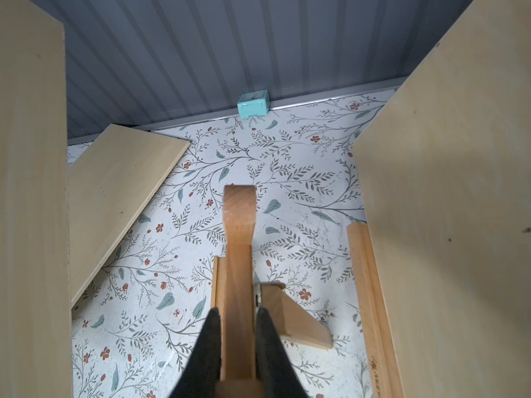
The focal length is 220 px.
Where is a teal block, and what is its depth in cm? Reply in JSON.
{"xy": [254, 101], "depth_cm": 43.9}
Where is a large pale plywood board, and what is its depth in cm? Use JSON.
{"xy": [2, 337], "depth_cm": 19.8}
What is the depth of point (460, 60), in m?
0.175
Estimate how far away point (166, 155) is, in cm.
46.9
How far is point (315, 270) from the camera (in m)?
0.312
